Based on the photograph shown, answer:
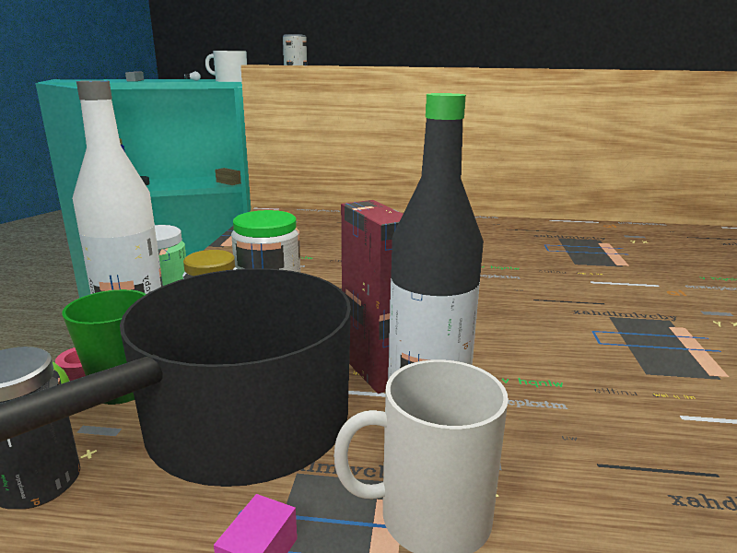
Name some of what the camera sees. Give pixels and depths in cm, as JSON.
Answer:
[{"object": "pot", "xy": [222, 402], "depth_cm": 41.8}, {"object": "bottle", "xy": [436, 251], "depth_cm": 42.8}, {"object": "mug", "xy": [435, 459], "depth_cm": 35.6}, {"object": "box", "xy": [368, 285], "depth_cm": 54.9}]

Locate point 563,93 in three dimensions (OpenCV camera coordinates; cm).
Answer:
(39.0, -36.6, 110.4)

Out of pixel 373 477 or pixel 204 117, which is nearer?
pixel 373 477

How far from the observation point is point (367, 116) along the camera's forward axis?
1166 mm

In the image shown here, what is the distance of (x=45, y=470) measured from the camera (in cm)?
41.8

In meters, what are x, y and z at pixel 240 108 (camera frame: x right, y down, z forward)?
(-0.299, -0.394, 1.291)

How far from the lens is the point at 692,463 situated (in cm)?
48.2

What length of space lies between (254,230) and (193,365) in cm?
31.2

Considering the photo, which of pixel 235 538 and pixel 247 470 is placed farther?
pixel 247 470

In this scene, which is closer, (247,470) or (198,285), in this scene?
(247,470)

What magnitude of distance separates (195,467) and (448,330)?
23.3cm

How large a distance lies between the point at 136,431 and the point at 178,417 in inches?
4.49

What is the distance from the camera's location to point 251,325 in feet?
1.999

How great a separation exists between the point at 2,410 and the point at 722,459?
0.559m

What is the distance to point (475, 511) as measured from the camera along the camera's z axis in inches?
14.88

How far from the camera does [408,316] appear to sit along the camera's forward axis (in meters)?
0.457

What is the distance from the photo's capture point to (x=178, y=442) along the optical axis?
441 mm

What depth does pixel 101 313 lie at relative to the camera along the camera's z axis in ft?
1.890
